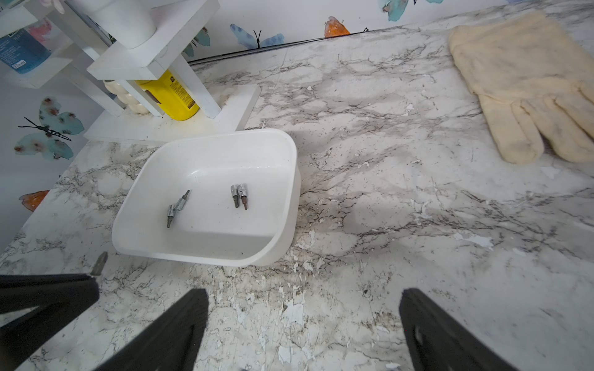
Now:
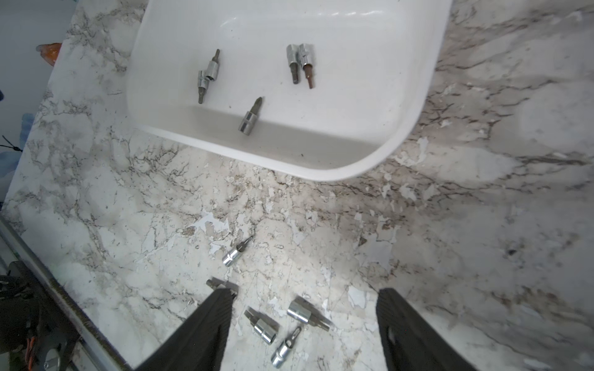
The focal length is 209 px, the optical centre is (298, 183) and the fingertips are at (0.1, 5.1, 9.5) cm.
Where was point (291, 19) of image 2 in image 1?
[234, 170]
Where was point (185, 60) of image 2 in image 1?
[159, 198]
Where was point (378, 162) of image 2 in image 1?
[280, 247]
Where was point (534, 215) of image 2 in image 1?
[371, 266]
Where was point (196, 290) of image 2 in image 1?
out of view
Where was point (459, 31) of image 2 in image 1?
[321, 172]
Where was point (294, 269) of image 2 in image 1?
[238, 345]
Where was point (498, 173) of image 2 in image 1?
[350, 245]
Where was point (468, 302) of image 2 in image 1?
[351, 333]
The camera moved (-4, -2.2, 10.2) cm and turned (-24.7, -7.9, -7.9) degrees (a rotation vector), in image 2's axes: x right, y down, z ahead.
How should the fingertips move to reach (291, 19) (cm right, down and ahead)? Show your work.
In image 1: (234, 170)
Lens distortion: small, but non-square pixels can throw off triangulation
Depth ~ 20.6 cm
Right of the camera ~ -0.7 cm
Down from the camera ~ -15.2 cm
Offset = (right, down, depth) - fingertips = (-0.7, -15.2, 20.6) - (0.1, 5.1, 9.5) = (-0.8, -20.3, 11.1) cm
Is that point where the fingertips would close? no
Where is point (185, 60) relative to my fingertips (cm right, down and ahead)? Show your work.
In image 1: (159, 198)
Lens distortion: small, but non-square pixels can throw off triangulation
Depth ~ 22.6 cm
Right of the camera ~ -12.3 cm
Down from the camera ~ -12.5 cm
Offset = (right, down, depth) - fingertips = (-12.3, -12.5, 22.6) - (0.1, 5.1, 9.5) = (-12.4, -17.6, 13.1) cm
Is that point where the fingertips would close? no
